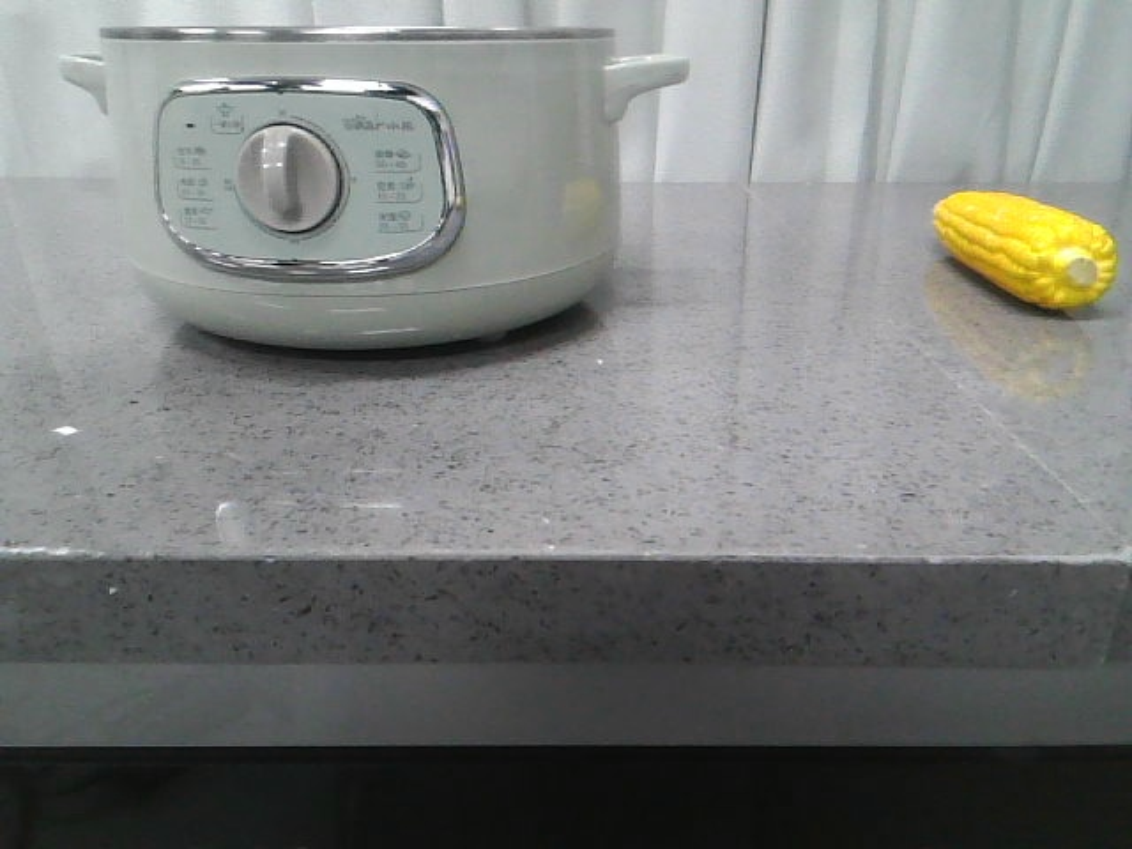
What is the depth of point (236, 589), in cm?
25.5
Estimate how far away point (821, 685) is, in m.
0.293
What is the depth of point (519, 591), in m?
0.255
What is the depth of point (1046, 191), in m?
0.833
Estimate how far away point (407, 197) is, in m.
0.333
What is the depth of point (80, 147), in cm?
82.9
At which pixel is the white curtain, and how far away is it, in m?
(768, 91), 0.800 m
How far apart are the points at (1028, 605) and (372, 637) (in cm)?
19.4
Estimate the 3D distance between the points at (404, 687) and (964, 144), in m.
0.759
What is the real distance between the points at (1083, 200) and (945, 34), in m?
0.215
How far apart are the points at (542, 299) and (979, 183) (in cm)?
62.7
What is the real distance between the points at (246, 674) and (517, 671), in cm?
9.0
